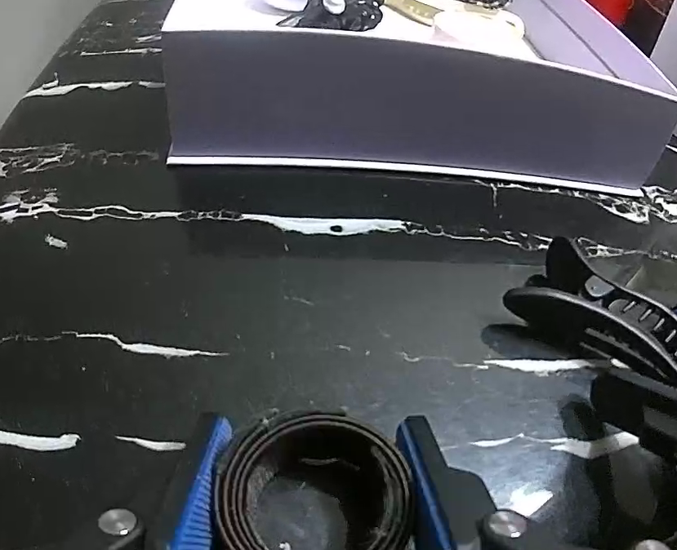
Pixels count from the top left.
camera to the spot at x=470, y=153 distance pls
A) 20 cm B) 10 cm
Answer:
A) 20 cm
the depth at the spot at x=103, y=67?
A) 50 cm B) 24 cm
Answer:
B) 24 cm
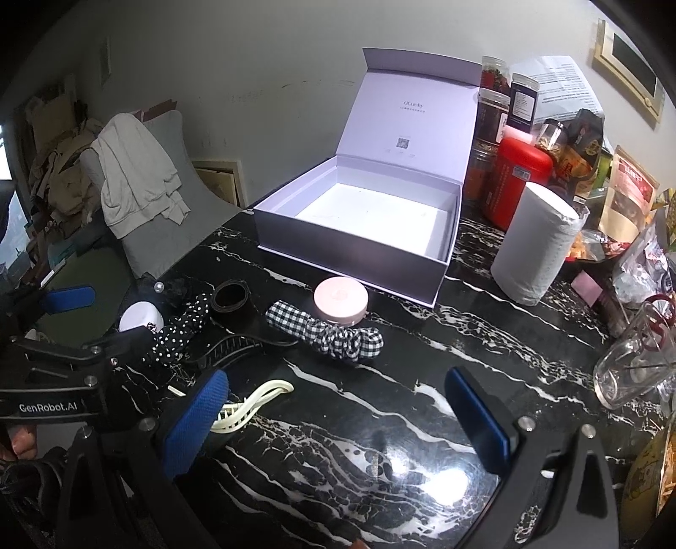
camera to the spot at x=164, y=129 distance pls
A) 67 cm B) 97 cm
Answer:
A) 67 cm
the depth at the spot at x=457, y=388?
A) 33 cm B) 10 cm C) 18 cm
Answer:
B) 10 cm
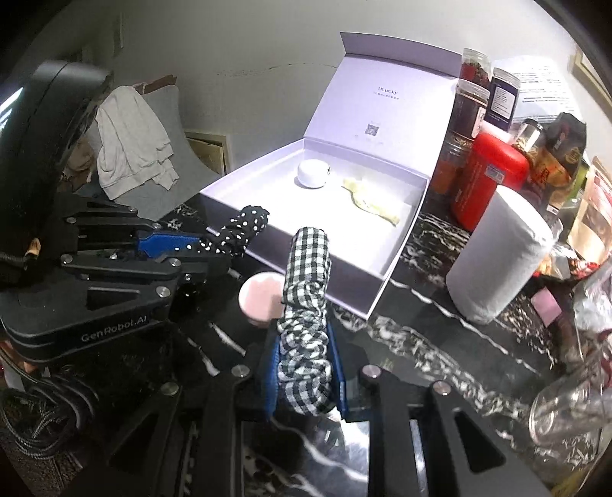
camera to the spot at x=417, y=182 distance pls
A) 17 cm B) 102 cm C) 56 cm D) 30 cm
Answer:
D) 30 cm
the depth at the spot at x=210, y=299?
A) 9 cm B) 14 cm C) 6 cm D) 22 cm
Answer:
D) 22 cm
